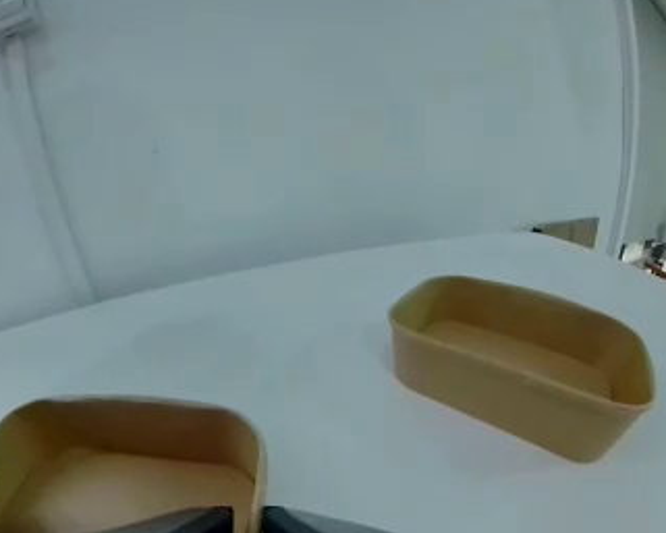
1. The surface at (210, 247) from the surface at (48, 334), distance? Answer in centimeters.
about 29.9 cm
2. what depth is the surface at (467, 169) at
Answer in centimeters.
about 74.9 cm
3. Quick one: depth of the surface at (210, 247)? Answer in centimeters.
about 52.3 cm
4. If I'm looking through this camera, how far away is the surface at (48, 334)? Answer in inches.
about 12.5 in
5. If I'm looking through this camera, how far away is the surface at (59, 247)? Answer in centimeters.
about 39.9 cm
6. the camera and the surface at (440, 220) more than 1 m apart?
nope
